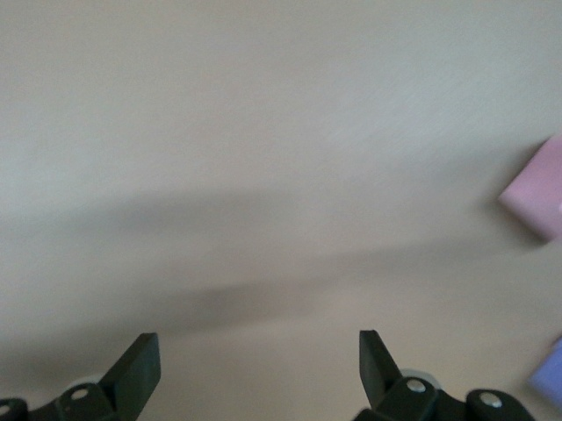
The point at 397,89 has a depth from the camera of 26.2 centimeters.
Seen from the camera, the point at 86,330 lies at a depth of 29.0 centimeters.
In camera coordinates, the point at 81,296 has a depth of 28.6 centimeters.
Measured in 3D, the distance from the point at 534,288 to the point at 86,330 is 38.5 centimeters.
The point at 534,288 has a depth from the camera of 28.6 centimeters.
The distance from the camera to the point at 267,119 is 26.5 centimeters.
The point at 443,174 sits 27.2 centimeters from the camera.
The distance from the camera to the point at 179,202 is 27.4 centimeters.
